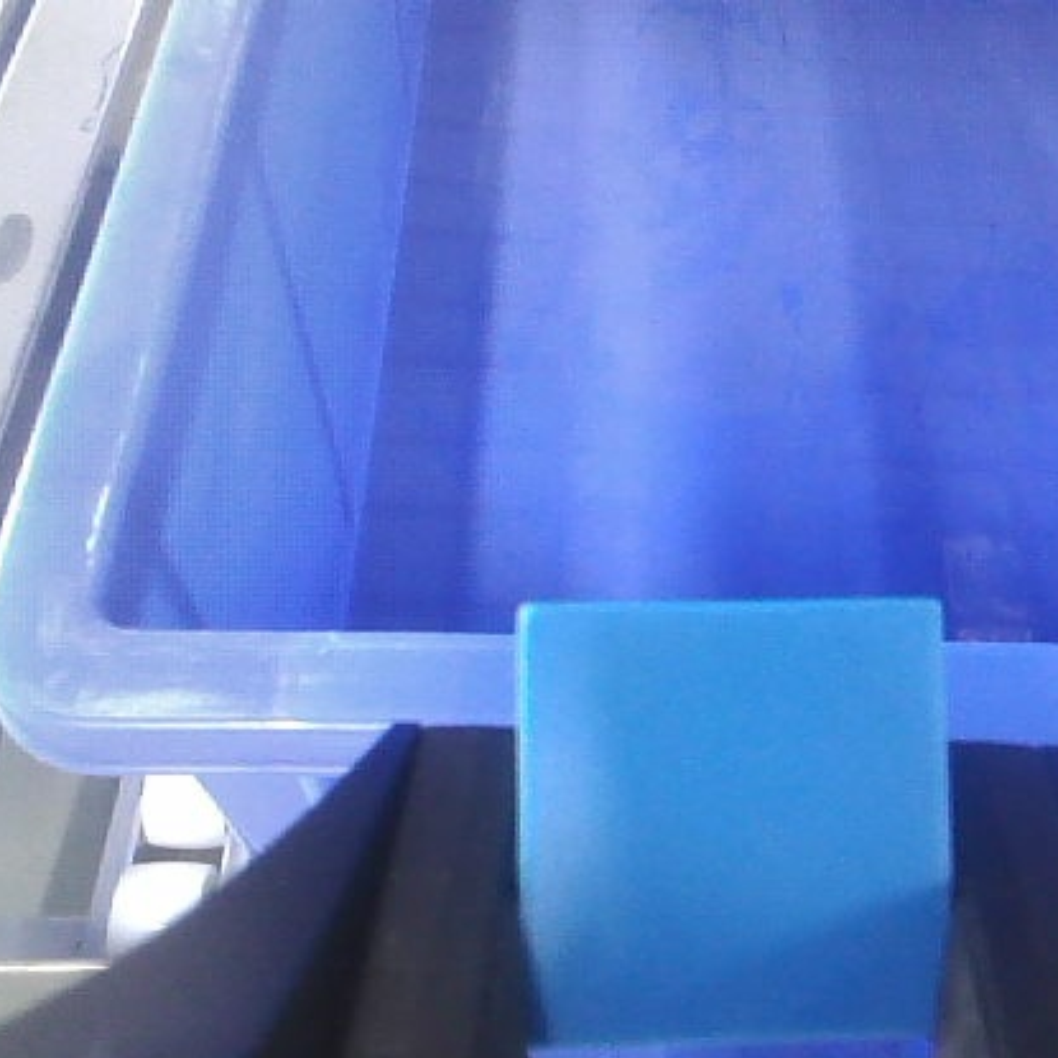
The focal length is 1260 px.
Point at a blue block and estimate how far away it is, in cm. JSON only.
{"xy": [735, 763], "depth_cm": 9.9}
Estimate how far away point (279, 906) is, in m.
0.083
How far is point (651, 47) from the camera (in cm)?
55.1
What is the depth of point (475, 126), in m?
0.509
